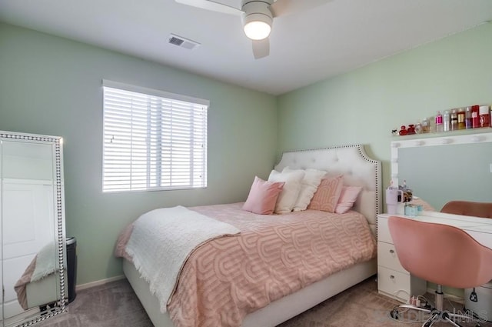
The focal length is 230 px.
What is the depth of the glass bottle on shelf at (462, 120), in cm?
207.4
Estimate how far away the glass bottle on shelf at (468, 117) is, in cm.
204.3
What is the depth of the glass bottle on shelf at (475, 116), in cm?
199.6
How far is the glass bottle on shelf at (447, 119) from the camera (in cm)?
215.8
